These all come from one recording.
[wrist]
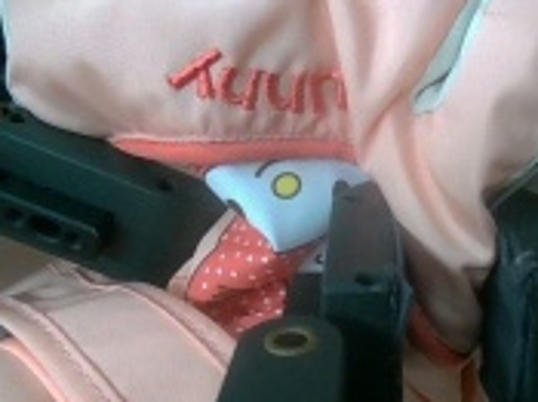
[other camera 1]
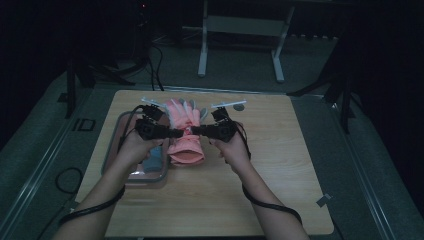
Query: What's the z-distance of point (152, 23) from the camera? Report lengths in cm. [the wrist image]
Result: The depth is 9.3 centimeters.
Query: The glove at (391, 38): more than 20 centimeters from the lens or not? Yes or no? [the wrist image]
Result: no
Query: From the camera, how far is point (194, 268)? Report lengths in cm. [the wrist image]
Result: 10.2 centimeters.
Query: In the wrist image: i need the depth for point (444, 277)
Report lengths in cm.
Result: That's 8.9 centimeters.
